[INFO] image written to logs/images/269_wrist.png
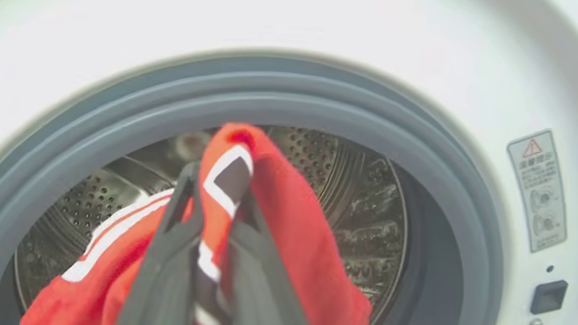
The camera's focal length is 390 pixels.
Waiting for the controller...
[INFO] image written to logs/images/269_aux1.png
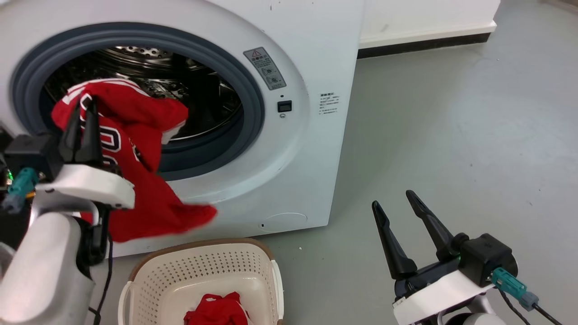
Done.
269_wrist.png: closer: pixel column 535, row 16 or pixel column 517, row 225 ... Pixel column 535, row 16
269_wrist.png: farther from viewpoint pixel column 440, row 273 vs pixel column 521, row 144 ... Pixel column 440, row 273
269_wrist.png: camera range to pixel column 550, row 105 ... 22.7 cm
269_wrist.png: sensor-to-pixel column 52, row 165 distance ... 16.8 cm
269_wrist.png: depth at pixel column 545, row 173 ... 24.7 cm
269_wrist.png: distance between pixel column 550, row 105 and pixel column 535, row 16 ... 5.4 cm
